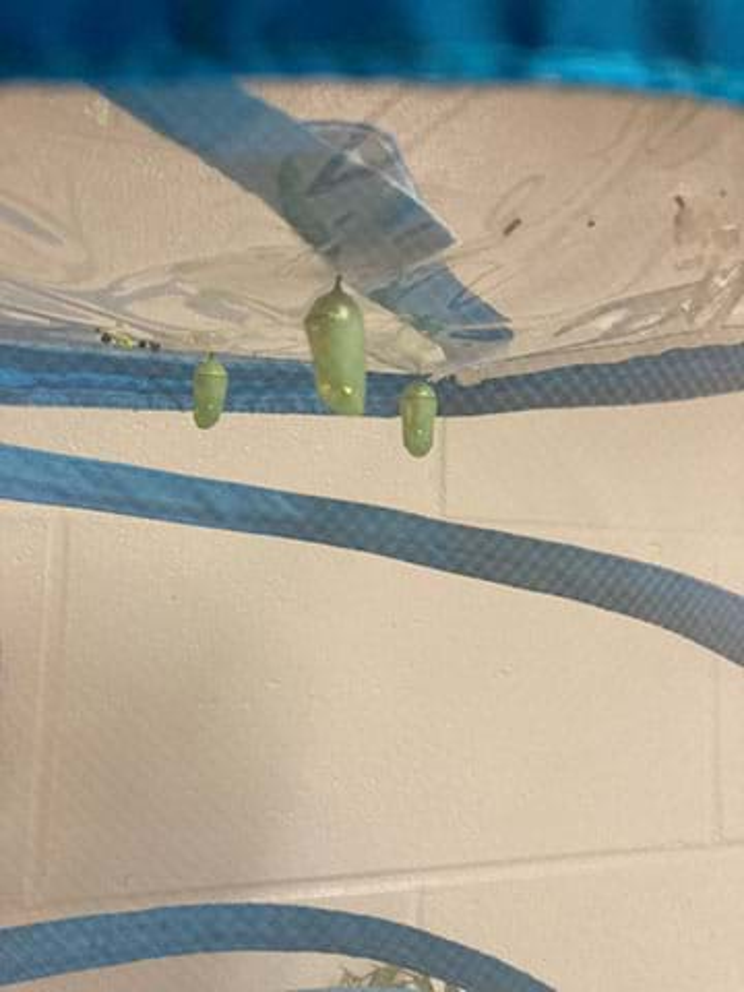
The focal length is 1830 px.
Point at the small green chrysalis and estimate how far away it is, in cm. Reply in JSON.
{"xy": [337, 350], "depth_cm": 38.5}
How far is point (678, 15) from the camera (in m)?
0.273
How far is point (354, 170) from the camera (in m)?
0.344
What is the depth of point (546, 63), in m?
0.269
